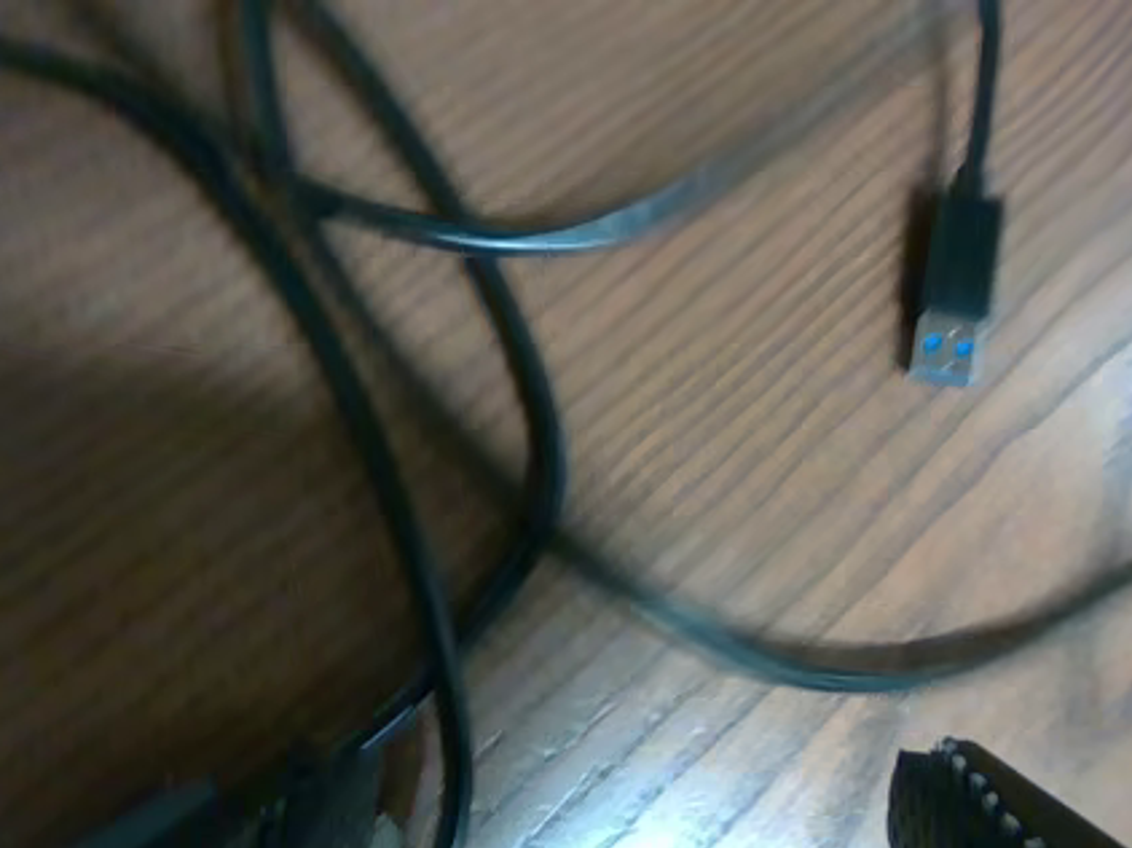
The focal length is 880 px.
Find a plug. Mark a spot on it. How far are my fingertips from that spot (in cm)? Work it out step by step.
Where the fingertips would meet: pixel (628, 793), depth: about 9.5 cm
Plug: pixel (961, 264), depth: about 17.4 cm
Ahead = object depth - fingertip depth = 17.4 - 9.5 = 7.9 cm
Right of the fingertips: about 6.6 cm
Down from the fingertips: about -7.8 cm
Distance = sqrt(ahead^2 + right^2 + down^2) = sqrt(7.9^2 + 6.6^2 + (-7.8)^2) = 12.9 cm
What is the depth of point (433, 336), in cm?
13.5
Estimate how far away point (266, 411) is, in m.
0.124
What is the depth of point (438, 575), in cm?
13.1
